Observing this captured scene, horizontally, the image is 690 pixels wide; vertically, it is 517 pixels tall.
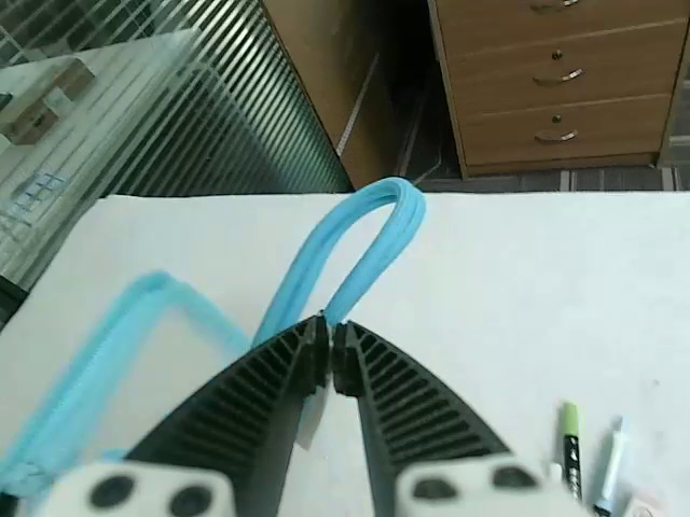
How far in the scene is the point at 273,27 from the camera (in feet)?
3.934

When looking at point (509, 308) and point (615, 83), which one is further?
point (615, 83)

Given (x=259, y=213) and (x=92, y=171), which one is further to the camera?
(x=92, y=171)

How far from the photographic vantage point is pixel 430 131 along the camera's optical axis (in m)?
1.866

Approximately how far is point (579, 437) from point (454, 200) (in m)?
0.271

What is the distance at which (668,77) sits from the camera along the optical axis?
120.1 centimetres

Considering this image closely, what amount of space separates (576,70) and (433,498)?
54.93 inches

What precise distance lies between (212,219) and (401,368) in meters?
0.583

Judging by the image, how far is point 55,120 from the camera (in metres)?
0.750

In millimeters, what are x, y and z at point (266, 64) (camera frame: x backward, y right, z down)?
(-1202, -219, -481)

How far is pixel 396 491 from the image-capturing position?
76 millimetres

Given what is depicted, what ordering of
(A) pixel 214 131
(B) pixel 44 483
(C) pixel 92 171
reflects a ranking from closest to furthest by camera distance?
(B) pixel 44 483, (C) pixel 92 171, (A) pixel 214 131

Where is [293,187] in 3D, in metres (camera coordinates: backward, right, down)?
(-1.342, -0.171, -0.196)

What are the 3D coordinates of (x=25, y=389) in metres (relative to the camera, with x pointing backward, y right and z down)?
(-0.563, -0.383, 0.152)

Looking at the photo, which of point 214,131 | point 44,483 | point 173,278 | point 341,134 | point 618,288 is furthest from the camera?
point 341,134

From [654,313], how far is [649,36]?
40.90 inches

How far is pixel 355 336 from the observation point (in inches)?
5.05

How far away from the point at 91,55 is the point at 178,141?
21.6cm

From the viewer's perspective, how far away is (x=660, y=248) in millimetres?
419

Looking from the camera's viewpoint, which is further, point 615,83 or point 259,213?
point 615,83

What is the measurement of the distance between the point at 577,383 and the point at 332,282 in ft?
0.824

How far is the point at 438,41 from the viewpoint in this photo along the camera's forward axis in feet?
4.120

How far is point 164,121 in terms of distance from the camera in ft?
3.091
